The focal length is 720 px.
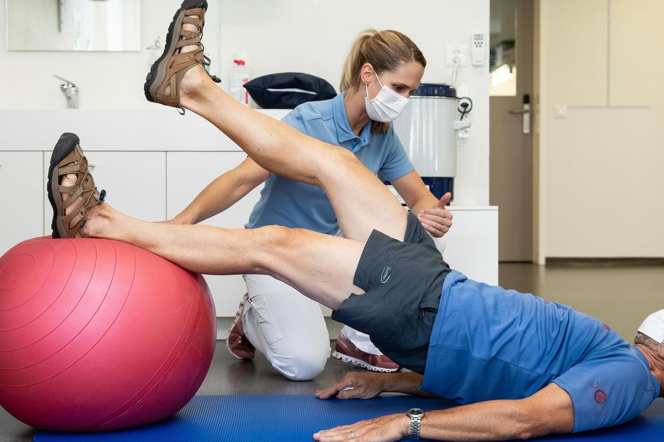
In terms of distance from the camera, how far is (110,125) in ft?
10.2

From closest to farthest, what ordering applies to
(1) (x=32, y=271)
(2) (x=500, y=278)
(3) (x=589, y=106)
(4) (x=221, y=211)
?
(1) (x=32, y=271) < (4) (x=221, y=211) < (2) (x=500, y=278) < (3) (x=589, y=106)

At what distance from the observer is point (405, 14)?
362cm

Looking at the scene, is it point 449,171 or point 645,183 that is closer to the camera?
point 449,171

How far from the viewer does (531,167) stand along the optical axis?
625 centimetres

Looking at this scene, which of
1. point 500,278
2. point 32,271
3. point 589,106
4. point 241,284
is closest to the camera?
point 32,271

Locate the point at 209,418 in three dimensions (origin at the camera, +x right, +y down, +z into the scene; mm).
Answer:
(-313, 505, 1854)

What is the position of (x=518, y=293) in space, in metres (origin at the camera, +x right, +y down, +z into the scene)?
(0.45, 0.17, 1.72)

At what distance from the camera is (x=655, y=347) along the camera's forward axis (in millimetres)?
1781

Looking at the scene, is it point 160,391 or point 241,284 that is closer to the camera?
point 160,391

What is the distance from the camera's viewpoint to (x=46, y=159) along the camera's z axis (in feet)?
10.2

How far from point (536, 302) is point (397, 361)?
36 centimetres

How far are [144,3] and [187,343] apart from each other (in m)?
2.52

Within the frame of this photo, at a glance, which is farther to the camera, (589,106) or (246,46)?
(589,106)

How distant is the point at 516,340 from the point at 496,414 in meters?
0.18

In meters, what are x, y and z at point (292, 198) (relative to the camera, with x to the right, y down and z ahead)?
(-0.13, -0.07, 2.38)

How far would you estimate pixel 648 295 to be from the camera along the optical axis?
417 centimetres

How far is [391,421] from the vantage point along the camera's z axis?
64.0 inches

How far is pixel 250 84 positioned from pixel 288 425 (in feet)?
6.22

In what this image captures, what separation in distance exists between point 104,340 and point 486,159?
8.28ft

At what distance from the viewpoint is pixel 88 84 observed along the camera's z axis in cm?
370

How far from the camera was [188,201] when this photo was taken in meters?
3.14

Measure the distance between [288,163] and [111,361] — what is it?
25.6 inches
